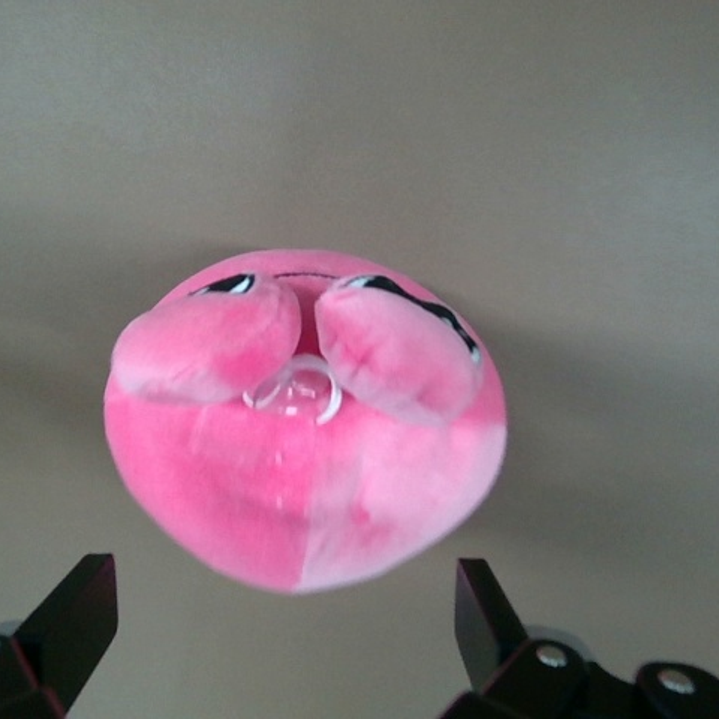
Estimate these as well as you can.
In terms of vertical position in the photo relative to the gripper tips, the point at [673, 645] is further down.
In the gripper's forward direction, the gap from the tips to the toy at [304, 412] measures 3.7 centimeters.
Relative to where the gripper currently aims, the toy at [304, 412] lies 0.3 centimeters right and 3.9 centimeters up.
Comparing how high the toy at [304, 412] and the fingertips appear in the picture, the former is higher.
